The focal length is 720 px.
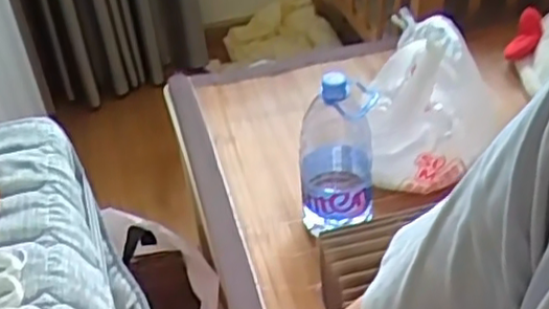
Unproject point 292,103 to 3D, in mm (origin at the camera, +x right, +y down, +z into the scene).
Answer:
(34, -98, 1380)

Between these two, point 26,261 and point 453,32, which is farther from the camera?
point 453,32

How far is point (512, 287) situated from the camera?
12.85 inches

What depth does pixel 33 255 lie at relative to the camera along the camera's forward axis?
552mm

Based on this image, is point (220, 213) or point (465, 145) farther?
point (220, 213)

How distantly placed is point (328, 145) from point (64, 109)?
3.868ft

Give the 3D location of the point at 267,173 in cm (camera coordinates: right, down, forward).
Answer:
(-1.2, 3.1, 118.3)

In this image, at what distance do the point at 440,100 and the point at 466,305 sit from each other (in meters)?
0.719

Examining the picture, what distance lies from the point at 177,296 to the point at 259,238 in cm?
38.7

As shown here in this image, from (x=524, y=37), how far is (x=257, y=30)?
4.471ft

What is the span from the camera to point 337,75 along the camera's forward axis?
0.931 meters

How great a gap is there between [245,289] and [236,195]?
14.2cm

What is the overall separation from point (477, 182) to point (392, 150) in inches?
28.88

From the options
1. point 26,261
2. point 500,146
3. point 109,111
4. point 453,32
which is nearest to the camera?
point 500,146

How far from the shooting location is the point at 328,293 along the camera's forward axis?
85.2 cm

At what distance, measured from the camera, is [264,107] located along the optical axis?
1365mm

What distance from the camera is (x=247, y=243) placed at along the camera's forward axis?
3.329 feet

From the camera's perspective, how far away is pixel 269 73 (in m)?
1.499

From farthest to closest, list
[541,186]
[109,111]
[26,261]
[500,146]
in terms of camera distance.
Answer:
1. [109,111]
2. [26,261]
3. [500,146]
4. [541,186]

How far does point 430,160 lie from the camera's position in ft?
3.480

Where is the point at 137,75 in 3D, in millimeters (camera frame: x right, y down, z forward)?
(-433, -248, 2263)

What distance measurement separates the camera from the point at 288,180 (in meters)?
1.181

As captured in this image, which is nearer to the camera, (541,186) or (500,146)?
(541,186)
